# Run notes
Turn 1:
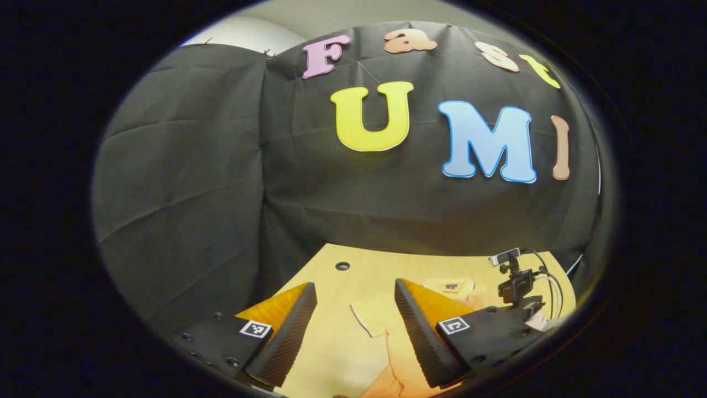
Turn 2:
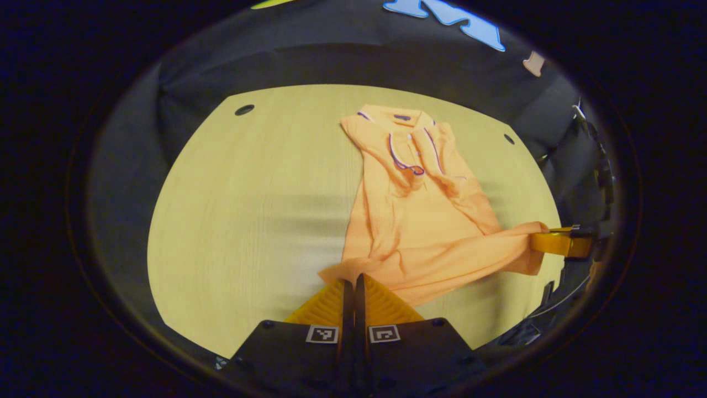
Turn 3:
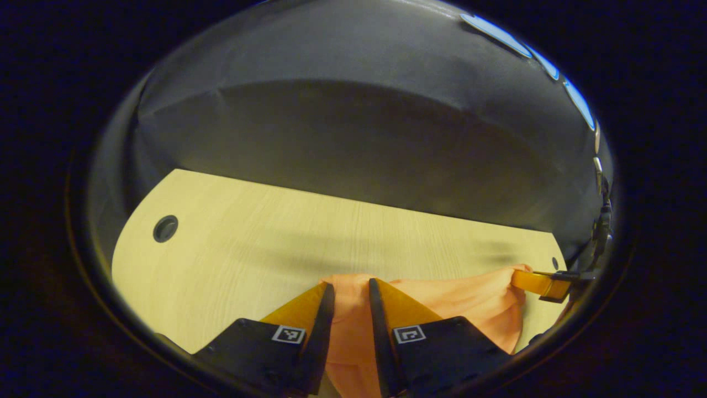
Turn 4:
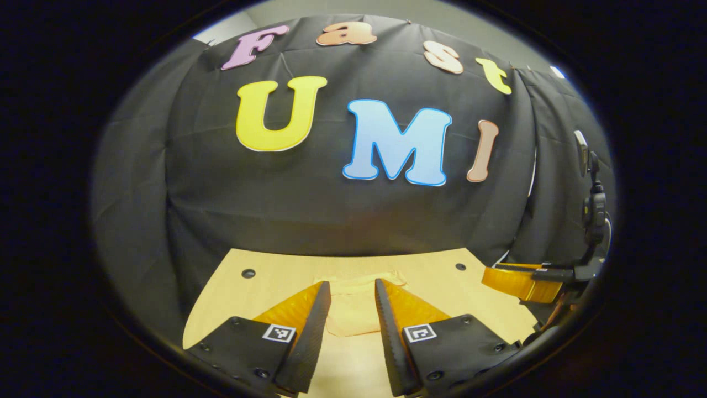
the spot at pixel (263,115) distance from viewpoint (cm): 53
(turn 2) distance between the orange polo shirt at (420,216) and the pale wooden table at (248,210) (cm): 27
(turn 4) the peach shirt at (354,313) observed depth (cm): 42
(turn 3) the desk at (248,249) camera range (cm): 18
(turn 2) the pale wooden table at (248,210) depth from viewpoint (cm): 25
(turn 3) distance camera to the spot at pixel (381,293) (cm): 12
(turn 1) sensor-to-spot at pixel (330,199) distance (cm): 80
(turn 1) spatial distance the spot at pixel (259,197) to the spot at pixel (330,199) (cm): 44
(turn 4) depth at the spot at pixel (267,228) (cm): 66
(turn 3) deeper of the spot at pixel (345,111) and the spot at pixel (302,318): spot at pixel (345,111)
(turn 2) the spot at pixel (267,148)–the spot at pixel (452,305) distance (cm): 46
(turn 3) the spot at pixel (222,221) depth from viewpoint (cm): 20
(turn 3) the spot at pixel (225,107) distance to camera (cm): 17
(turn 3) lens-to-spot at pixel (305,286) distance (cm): 16
